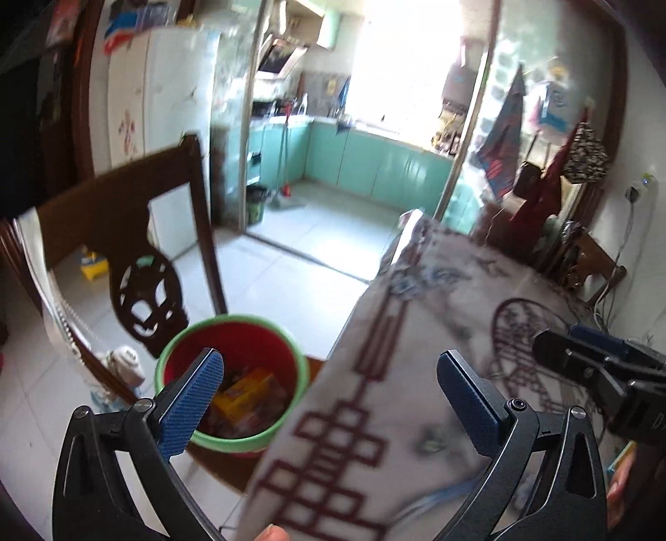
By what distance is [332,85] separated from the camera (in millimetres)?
2586

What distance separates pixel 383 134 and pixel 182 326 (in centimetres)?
263.2

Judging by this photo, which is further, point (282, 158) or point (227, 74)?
point (282, 158)

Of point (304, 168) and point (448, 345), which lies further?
point (304, 168)

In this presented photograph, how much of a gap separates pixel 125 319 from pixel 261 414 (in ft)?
1.078

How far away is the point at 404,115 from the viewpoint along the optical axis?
2.480 meters

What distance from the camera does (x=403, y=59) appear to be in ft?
6.852

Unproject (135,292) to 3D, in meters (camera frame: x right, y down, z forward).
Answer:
(-0.343, 0.034, 0.359)

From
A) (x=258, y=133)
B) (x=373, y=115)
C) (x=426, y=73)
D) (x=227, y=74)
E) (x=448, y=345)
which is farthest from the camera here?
(x=373, y=115)

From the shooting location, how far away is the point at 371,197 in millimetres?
2752

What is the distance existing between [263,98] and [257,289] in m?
2.195

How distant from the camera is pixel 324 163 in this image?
2713 mm

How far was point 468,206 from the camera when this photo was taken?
113.6cm

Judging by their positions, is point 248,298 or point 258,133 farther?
point 258,133

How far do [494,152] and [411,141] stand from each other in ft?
5.627

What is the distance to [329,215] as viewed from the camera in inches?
90.20

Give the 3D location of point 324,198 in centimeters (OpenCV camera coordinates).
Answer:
(-3.8, -77.9, 258.7)

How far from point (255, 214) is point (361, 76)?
220.2 centimetres

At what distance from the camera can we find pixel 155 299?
1.336 ft

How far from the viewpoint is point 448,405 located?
28.4 cm

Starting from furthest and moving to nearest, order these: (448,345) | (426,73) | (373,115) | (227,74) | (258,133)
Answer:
(373,115)
(426,73)
(258,133)
(227,74)
(448,345)

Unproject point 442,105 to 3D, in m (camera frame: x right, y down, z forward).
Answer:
(1.278, -1.882, 2.211)

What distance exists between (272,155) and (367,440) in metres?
2.271
